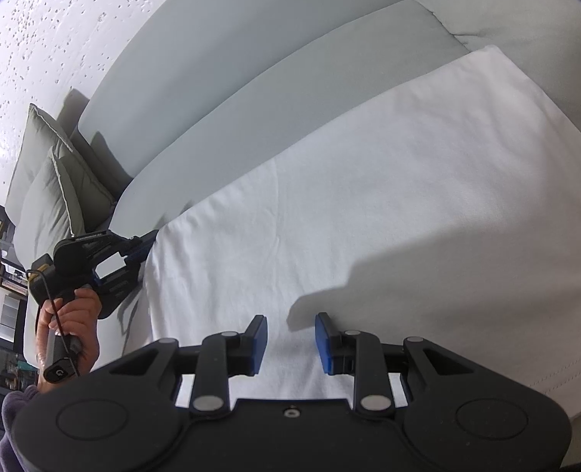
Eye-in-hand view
How far into the scene is the surface at (76,130), counting from the camera, in inches? ~24.8 in.
From the camera, how far is the surface at (180,73), in inches? ~18.5 in.
What's the range from the camera to the surface at (86,280), in inches? ~11.0 in.
The surface at (498,83): less than 13 in from camera? Yes.
The surface at (86,280) to the surface at (180,73), how far, in inches? ~16.6 in.
hey which is further back, the surface at (388,208) or the surface at (206,190) The surface at (206,190).
camera to the surface at (361,81) distance pls
Use inches. ~10.0 in.
Tell me how far it is between the surface at (388,208) and the surface at (206,190). Use inches. ~9.2 in.
